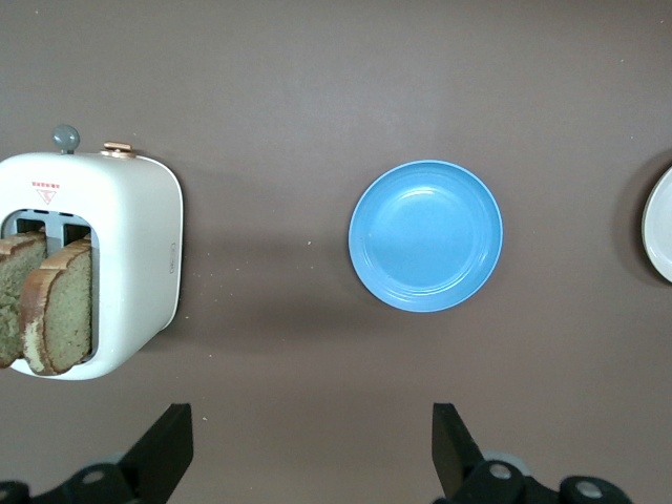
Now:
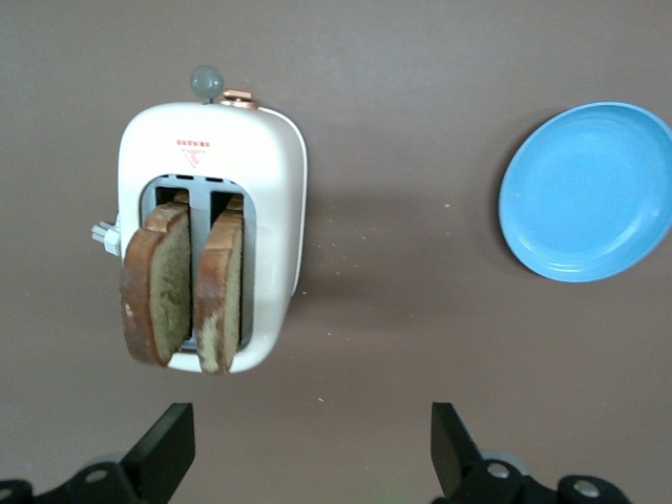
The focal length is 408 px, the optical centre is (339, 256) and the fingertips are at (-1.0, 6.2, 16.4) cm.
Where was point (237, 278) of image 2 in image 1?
[84, 296]
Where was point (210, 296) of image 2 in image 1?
[31, 306]
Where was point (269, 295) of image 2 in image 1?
[114, 312]
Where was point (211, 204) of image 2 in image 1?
[64, 234]
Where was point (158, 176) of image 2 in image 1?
[17, 210]
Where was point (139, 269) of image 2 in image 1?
out of view
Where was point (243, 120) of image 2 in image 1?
[89, 168]
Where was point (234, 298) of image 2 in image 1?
[78, 312]
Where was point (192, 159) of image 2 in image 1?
[45, 197]
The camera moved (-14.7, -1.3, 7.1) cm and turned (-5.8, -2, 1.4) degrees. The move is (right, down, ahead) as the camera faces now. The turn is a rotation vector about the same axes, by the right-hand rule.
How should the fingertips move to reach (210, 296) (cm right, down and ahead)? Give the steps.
Match in image 1: (31, 306)
Lens distortion: small
With the camera's turn undone = (31, 306) rotated by (5.8, 2, -1.4) degrees = (56, 271)
Parallax in x = 56 - 210 = -154 px
Pixels from centre = 56 - 339 = -283 px
Depth = (focal length * move right - pixels from centre * move ahead) / parallax = (408 * (-14.7) - (-283) * 7.1) / (-154) = (-5997.6 - (-2009.3)) / (-154) = -3988.3 / (-154) = 25.9 cm
Right of the camera = (x - centre x) * depth / focal length = (210 - 339) * 25.9 / 408 = -8.2 cm
Down from the camera = (y - centre y) * depth / focal length = (296 - 256) * 25.9 / 408 = 2.5 cm
Offset = (right, down, depth) - fingertips = (-8.2, 2.5, 25.9) - (-1.0, 6.2, 16.4) = (-7.2, -3.7, 9.5) cm
If I closed now, would that point be between the fingertips? no
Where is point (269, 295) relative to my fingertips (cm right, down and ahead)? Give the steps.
Match in image 1: (114, 312)
Lens distortion: small
With the camera's turn undone = (114, 312) rotated by (5.8, 2, -1.4) degrees = (135, 275)
Parallax in x = 135 - 269 = -134 px
Pixels from centre = 135 - 339 = -204 px
Depth = (focal length * move right - pixels from centre * move ahead) / parallax = (408 * (-14.7) - (-204) * 7.1) / (-134) = (-5997.6 - (-1448.4)) / (-134) = -4549.2 / (-134) = 33.9 cm
Right of the camera = (x - centre x) * depth / focal length = (269 - 339) * 33.9 / 408 = -5.8 cm
Down from the camera = (y - centre y) * depth / focal length = (295 - 256) * 33.9 / 408 = 3.2 cm
Offset = (right, down, depth) - fingertips = (-5.8, 3.2, 33.9) - (-1.0, 6.2, 16.4) = (-4.8, -3.0, 17.5) cm
If I closed now, would that point be between the fingertips? no
